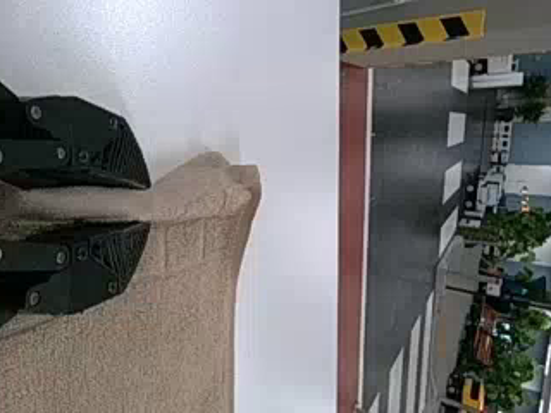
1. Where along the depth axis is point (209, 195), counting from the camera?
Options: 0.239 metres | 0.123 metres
0.239 metres
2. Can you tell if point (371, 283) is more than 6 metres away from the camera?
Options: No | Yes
No
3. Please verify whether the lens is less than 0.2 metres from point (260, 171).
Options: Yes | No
No
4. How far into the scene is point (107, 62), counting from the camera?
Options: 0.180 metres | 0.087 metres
0.180 metres
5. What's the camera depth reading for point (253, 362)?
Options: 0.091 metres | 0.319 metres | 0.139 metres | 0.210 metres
0.319 metres
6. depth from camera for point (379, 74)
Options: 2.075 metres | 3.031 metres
3.031 metres
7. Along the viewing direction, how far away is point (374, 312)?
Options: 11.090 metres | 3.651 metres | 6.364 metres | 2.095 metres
3.651 metres
